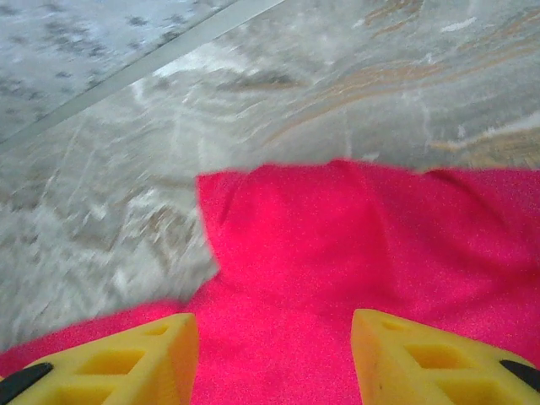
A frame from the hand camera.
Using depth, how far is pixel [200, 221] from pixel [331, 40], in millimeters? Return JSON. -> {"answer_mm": 140}
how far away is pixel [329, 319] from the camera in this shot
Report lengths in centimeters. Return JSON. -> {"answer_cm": 15}
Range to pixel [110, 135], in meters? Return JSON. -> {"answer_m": 0.29}
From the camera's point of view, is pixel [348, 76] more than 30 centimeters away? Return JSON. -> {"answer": false}
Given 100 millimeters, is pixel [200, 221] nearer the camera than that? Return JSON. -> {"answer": false}
